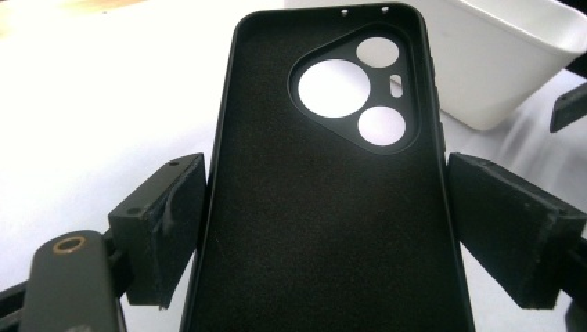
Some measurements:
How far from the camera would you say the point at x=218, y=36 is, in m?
0.310 metres
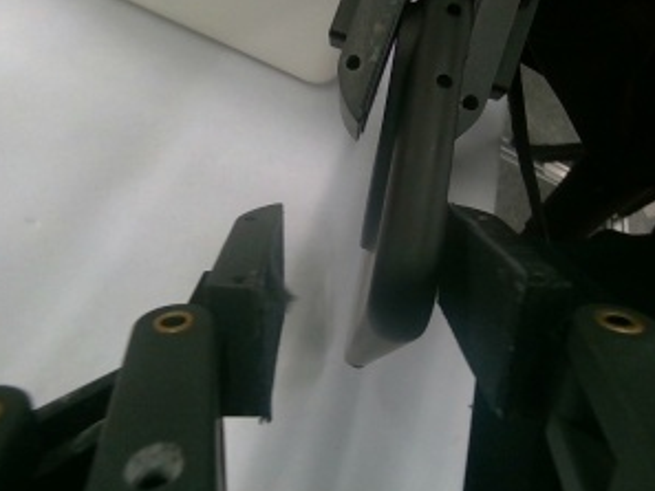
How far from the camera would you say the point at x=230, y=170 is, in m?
0.279 metres
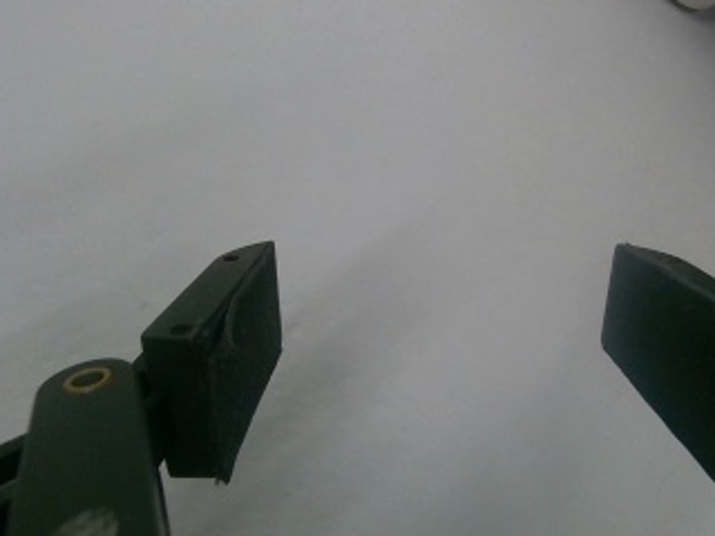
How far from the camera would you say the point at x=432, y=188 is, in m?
0.187 metres
